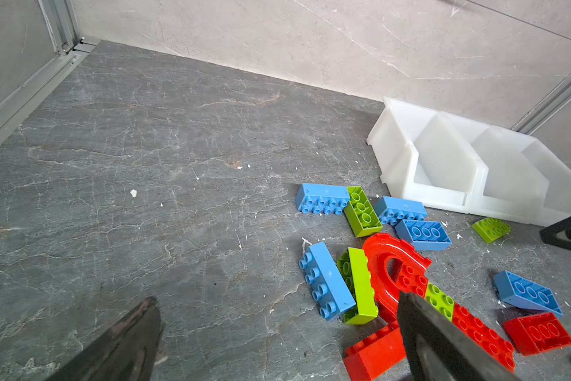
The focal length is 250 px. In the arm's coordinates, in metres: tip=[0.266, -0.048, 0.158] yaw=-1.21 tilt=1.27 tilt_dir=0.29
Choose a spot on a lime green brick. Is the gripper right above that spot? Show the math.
Lime green brick: pixel (352, 264)
Going straight down, the gripper lands at: (236, 380)
Gap right in the image ≈ 0.106 m
Gap up in the image ≈ 0.089 m
Image right, in the arm's axes = (cos(yaw), sin(yaw)) = (cos(-1.21), sin(-1.21)) = (0.353, -0.936)
Image up, in the arm's axes = (-sin(yaw), cos(yaw)) = (0.936, 0.353)
Move = gap right · image right + gap up · image up = 0.106 · (0.353, -0.936) + 0.089 · (0.936, 0.353) = (0.121, -0.068) m
New position = tip + move = (0.266, -0.048) + (0.121, -0.068) = (0.387, -0.116) m
Length of the move = √(0.121² + (-0.068)²) = 0.139 m
Lined up (within 0.02 m)? 0.139 ≥ 0.02, so no
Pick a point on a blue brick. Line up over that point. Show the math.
Blue brick: pixel (332, 296)
Going straight down, the gripper lands at: (236, 380)
Gap right in the image ≈ 0.079 m
Gap up in the image ≈ 0.056 m
Image right, in the arm's axes = (cos(yaw), sin(yaw)) = (cos(-1.21), sin(-1.21)) = (0.353, -0.936)
Image up, in the arm's axes = (-sin(yaw), cos(yaw)) = (0.936, 0.353)
Move = gap right · image right + gap up · image up = 0.079 · (0.353, -0.936) + 0.056 · (0.936, 0.353) = (0.080, -0.054) m
New position = tip + move = (0.266, -0.048) + (0.080, -0.054) = (0.346, -0.102) m
Length of the move = √(0.080² + (-0.054)²) = 0.097 m
Lined up already (within 0.02 m)? 0.097 ≥ 0.02, so no
